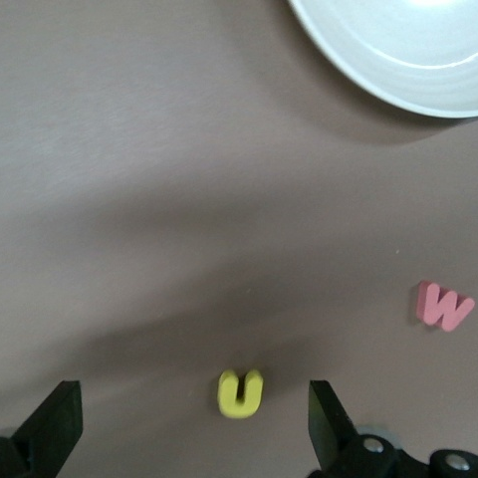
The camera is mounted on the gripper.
[INFO] lateral gap from the gripper to the plate at column 446, row 59: 131 mm to the right
[INFO] Own-frame vertical fingertip shift toward the plate at column 446, row 59: Up
[INFO] TCP to the plate at column 446, row 59 along tool axis: 53 mm
